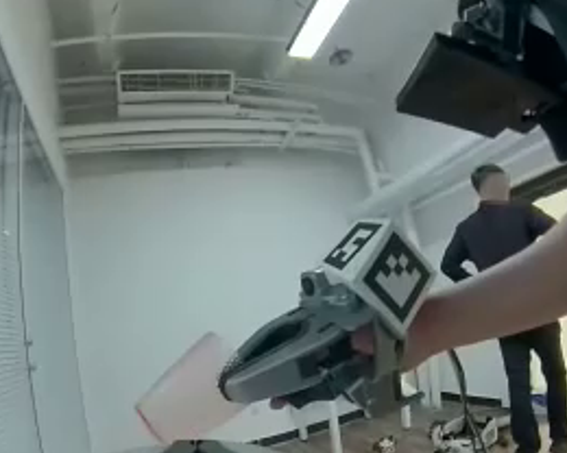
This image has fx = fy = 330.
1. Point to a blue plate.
This image doesn't seem to have a blue plate in it.
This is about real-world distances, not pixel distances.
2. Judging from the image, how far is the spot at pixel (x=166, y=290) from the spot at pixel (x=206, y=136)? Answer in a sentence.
A string stretched from the spot at pixel (x=166, y=290) to the spot at pixel (x=206, y=136) would measure 139 centimetres.
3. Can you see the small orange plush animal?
No
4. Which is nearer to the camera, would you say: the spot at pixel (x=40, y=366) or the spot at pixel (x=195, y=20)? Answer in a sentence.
Between the spot at pixel (x=40, y=366) and the spot at pixel (x=195, y=20), the one closer to the camera is the spot at pixel (x=40, y=366).
